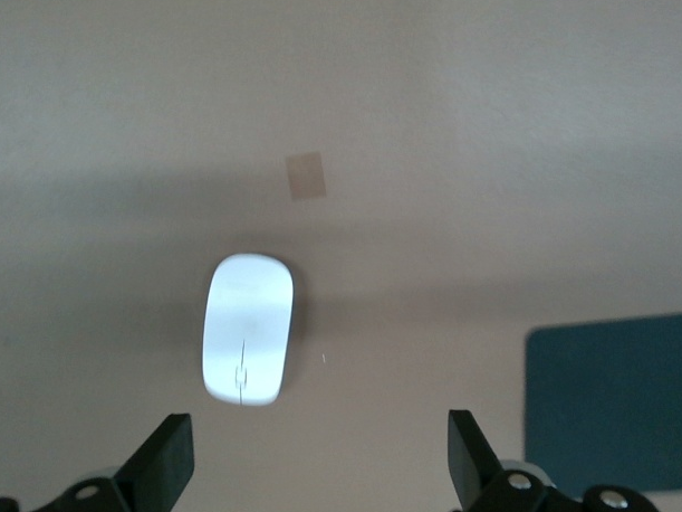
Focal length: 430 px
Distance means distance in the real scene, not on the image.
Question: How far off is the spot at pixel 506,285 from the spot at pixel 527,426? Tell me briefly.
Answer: About 121 millimeters.

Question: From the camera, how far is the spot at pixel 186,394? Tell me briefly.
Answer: Maybe 335 millimeters.

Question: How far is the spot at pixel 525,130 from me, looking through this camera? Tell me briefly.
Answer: I'd estimate 290 millimeters.

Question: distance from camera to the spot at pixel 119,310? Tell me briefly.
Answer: Looks like 319 millimeters.

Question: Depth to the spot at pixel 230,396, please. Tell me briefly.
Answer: The depth is 319 millimeters.

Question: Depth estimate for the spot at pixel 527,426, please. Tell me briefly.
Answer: Approximately 342 millimeters.

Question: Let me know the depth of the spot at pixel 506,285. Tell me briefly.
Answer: I'd estimate 316 millimeters.

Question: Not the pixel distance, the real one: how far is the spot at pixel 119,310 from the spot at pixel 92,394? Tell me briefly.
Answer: About 74 millimeters apart.

